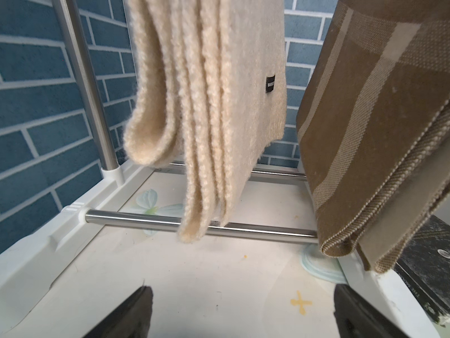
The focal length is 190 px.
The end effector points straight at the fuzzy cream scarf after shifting 15 mm to the left and 99 mm up.
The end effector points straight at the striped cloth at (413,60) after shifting 117 mm to the right and 99 mm up.
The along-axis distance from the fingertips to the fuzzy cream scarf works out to 40 mm.
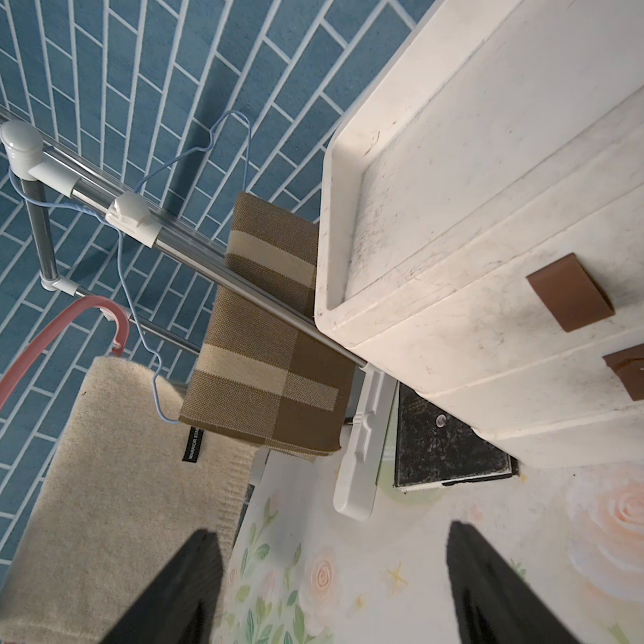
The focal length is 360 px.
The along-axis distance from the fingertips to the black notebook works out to 246 mm.
